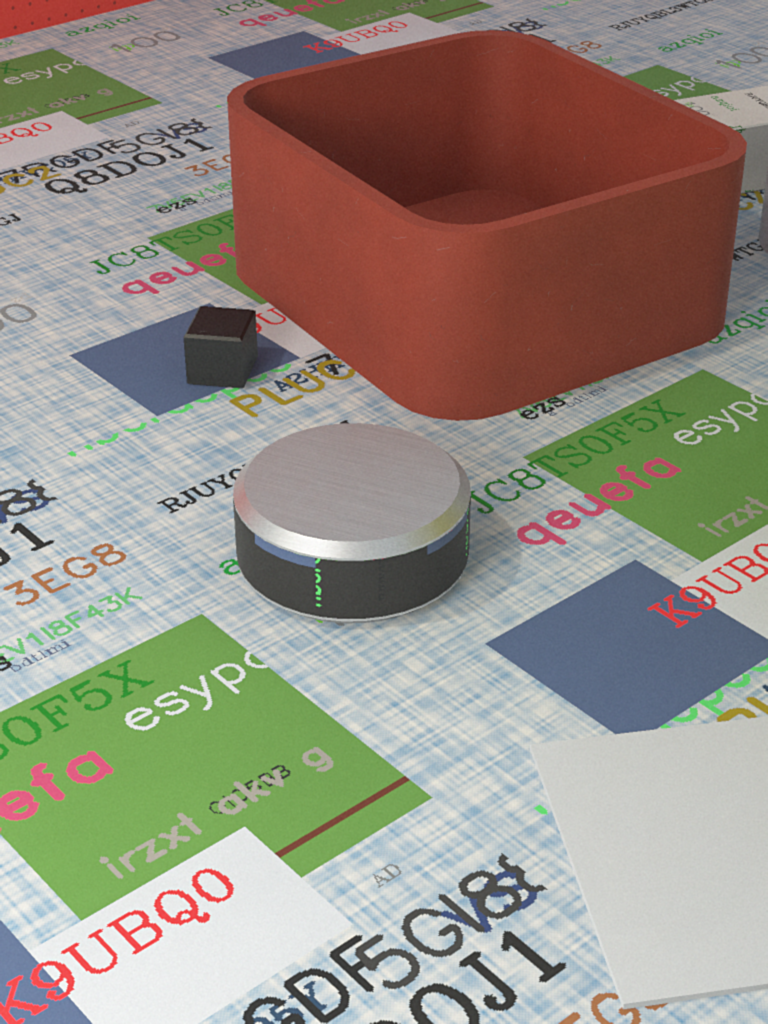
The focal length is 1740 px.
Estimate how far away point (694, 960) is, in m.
0.480
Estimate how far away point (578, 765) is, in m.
0.545
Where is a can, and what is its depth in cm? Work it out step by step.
Pixel: (352, 522)
Edge pixels: (234, 523), (469, 523)
Size in pixels = 469 − 234 = 235 px
Physical size ≈ 8.3 cm
Distance = focal length × physical size / size in pixels = 1740 × 8.3 / 235 = 61.5 cm
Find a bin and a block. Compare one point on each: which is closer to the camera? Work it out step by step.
Bin: at (481, 164), depth ≈ 89.7 cm
Block: at (221, 347), depth ≈ 73.1 cm
Comparison: 73.1 < 89.7
Closer: block
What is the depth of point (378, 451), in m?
0.635
